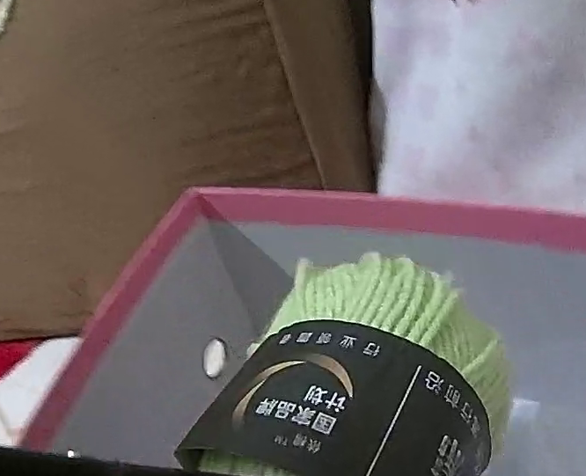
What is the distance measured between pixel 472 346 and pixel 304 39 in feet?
0.629

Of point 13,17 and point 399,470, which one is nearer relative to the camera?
point 399,470

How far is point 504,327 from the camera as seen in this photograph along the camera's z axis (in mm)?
247

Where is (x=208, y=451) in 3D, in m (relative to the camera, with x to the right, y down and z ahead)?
(-0.017, 0.043, 0.126)

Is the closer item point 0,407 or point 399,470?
point 399,470

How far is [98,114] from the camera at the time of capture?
0.311 metres

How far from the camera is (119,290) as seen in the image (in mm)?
233

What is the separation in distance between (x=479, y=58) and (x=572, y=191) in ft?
0.208

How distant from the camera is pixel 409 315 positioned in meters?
0.148

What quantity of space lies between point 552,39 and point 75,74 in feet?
0.717

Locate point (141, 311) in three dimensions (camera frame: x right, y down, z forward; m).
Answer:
(-0.057, 0.026, 0.240)

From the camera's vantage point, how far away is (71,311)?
36.9 centimetres

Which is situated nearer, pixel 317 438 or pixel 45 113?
pixel 317 438

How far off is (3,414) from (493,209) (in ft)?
0.980

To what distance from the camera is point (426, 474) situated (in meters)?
0.120

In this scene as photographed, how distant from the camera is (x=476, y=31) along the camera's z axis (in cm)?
24.4

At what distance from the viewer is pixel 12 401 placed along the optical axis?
35.8cm

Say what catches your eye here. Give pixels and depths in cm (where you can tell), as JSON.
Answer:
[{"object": "brown pillow", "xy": [76, 46], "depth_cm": 30.4}, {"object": "black paper band", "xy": [357, 424]}, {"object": "box", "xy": [498, 213], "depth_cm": 21.4}]
